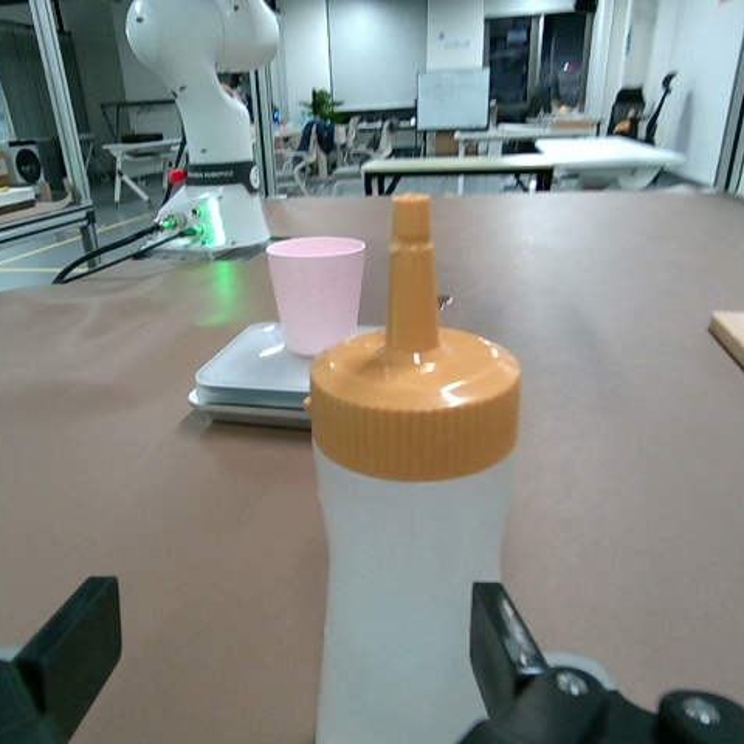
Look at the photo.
- If the camera's near clipping plane were pushed steadily outward, which of the bottle at x=414, y=402 or the cup would get clipped first?
- the bottle
- Using top-left origin pixel coordinates, which of the cup or the bottle at x=414, y=402 has the minimum vertical coordinate?
- the cup
